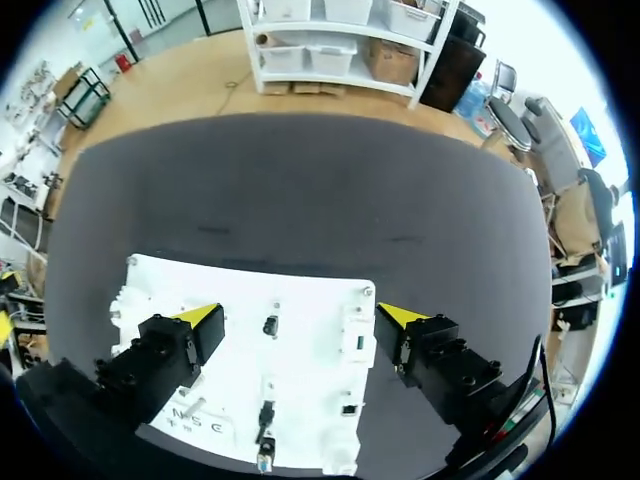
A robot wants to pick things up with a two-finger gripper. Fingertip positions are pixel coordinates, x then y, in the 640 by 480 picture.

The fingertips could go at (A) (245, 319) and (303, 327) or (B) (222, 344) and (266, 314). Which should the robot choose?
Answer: A

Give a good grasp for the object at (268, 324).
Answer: [[256, 321], [290, 324]]

